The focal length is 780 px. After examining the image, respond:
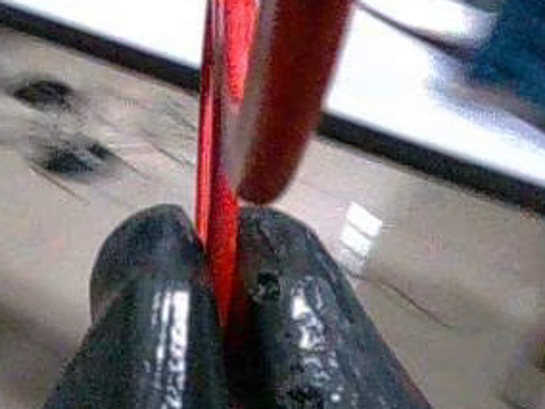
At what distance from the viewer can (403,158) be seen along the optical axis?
51.8 cm

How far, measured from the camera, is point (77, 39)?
1.848 feet

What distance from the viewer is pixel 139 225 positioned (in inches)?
3.33

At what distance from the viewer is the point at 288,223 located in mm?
85

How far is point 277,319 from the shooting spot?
7.1 cm

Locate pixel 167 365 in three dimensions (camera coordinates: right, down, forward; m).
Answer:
(-0.009, 0.013, 0.063)

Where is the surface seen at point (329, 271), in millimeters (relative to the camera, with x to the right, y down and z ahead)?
(6, 7, 81)

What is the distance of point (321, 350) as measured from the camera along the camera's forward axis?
7.0 centimetres

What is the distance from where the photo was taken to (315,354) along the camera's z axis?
69 millimetres

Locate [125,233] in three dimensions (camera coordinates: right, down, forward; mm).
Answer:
(-16, 3, 85)

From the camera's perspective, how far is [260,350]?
68 mm

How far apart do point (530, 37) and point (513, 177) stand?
14.3cm

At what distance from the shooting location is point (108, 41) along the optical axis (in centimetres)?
54.8
